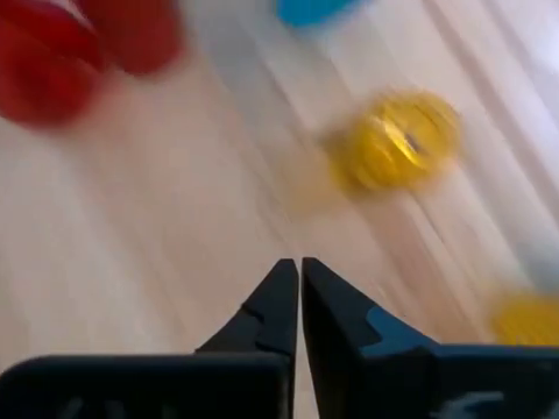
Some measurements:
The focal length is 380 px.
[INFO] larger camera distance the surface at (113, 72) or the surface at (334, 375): the surface at (113, 72)
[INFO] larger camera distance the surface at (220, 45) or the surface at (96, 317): the surface at (220, 45)
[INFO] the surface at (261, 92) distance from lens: 286 millimeters
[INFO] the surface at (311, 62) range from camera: 292 millimeters
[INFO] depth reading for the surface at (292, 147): 288 millimeters
